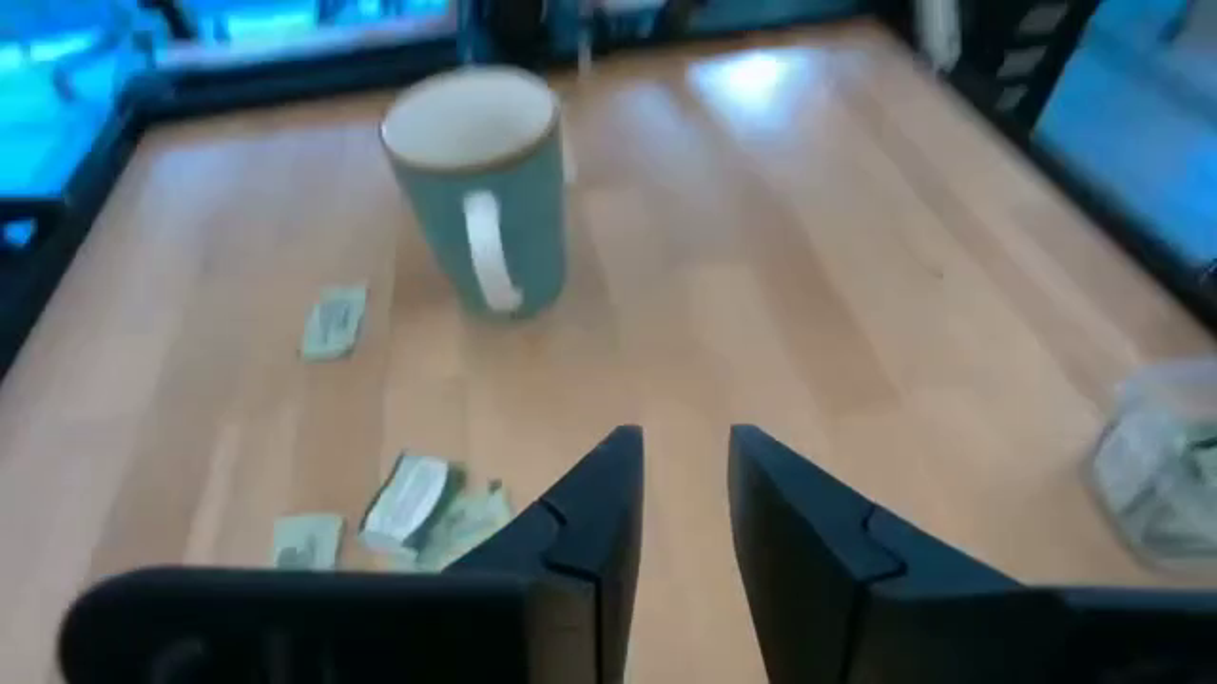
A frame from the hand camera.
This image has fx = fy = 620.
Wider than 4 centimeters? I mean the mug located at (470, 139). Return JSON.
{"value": true}
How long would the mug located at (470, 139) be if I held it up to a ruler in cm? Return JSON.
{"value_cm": 13.8}
